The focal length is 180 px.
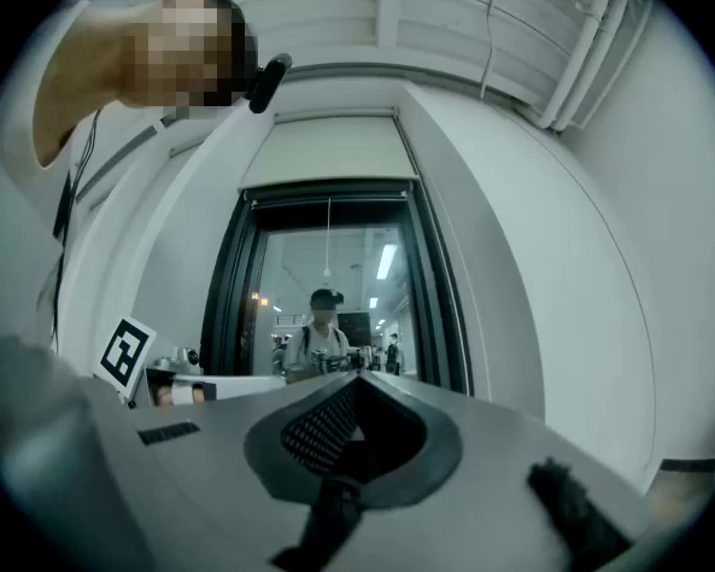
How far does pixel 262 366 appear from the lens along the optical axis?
2.086 feet

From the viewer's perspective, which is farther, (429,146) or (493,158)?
(429,146)

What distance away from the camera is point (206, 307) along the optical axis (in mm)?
471

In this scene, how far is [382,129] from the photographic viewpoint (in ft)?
2.550

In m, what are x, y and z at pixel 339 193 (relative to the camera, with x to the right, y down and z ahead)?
(-0.071, -0.357, 0.656)

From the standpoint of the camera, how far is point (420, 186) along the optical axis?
63.3 cm

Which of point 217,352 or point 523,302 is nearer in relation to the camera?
point 523,302

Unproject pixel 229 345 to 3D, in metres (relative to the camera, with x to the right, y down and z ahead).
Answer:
(-0.418, 0.197, 0.516)

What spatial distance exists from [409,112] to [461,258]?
2.620 ft

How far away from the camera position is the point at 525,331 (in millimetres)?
247

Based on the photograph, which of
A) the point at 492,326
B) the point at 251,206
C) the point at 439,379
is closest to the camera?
the point at 492,326

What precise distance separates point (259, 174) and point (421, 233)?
69.5 cm

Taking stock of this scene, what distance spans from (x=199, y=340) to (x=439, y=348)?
27.34 inches

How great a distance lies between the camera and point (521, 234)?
29.1cm

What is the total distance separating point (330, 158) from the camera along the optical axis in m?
0.669

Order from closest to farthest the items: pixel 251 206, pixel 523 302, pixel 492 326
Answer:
1. pixel 523 302
2. pixel 492 326
3. pixel 251 206

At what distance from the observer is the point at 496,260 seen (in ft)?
1.053

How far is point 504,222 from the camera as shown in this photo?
299mm

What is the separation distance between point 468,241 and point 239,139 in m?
0.926

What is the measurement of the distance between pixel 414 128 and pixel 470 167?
0.507 meters

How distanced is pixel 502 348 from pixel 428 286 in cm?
27.3

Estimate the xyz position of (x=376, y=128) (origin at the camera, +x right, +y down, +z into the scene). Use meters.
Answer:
(0.099, -0.837, 0.780)

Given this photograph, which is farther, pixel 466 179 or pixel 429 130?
pixel 429 130
